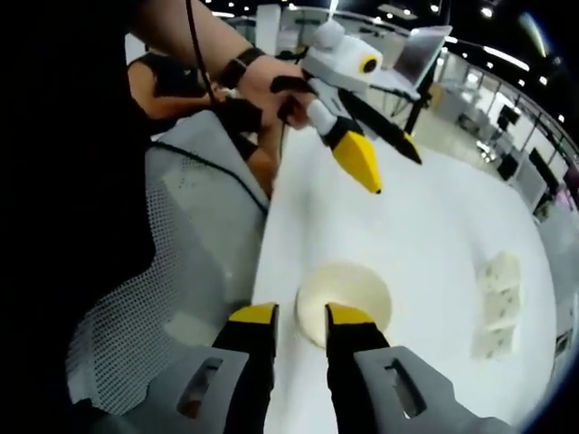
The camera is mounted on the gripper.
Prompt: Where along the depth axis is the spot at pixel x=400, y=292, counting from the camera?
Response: About 9 inches.

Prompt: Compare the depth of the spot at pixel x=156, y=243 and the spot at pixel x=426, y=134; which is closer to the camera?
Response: The spot at pixel x=156, y=243 is the nearer one.

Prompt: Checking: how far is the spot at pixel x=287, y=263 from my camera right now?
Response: 9 inches from the camera.

